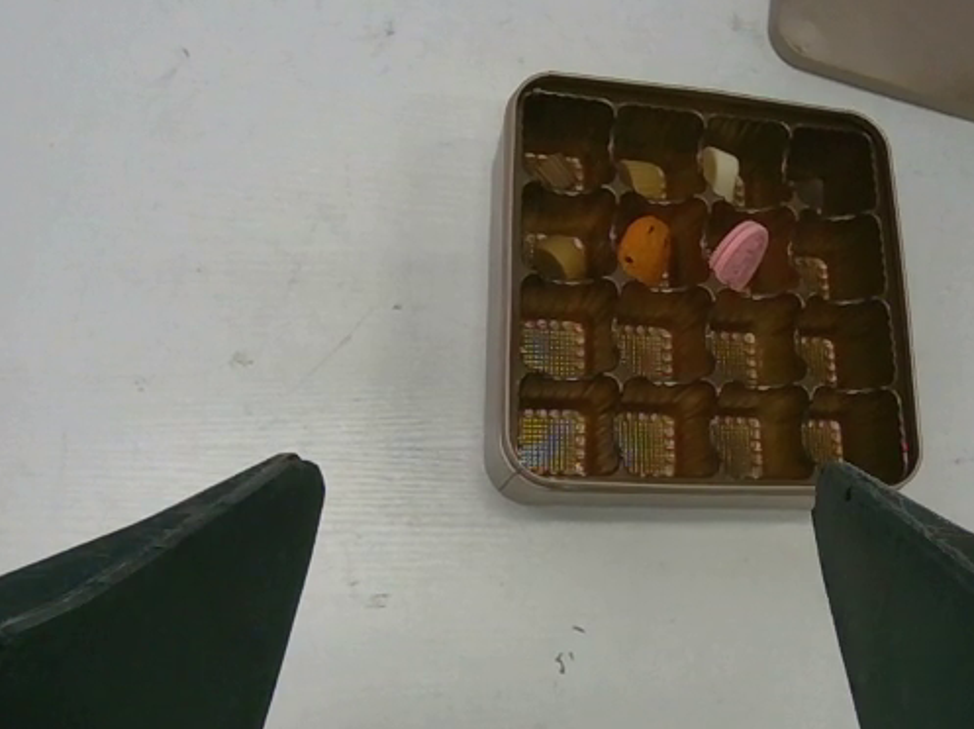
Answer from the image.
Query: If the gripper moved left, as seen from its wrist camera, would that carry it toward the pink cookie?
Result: No.
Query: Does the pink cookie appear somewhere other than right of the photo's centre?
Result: No.
